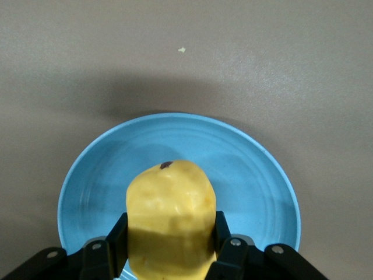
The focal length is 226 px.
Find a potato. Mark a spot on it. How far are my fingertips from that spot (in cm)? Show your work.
Where the fingertips would meet: at (173, 223), depth: about 16.4 cm
Potato: at (170, 217), depth: about 12.4 cm
Forward = object depth - fingertip depth = 12.4 - 16.4 = -4.0 cm
Right of the fingertips: about 0.1 cm
Down from the fingertips: about -1.7 cm
Distance = sqrt(forward^2 + right^2 + down^2) = sqrt((-4.0)^2 + 0.1^2 + (-1.7)^2) = 4.3 cm
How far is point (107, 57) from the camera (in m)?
0.178
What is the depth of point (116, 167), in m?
0.187
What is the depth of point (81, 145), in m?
0.194
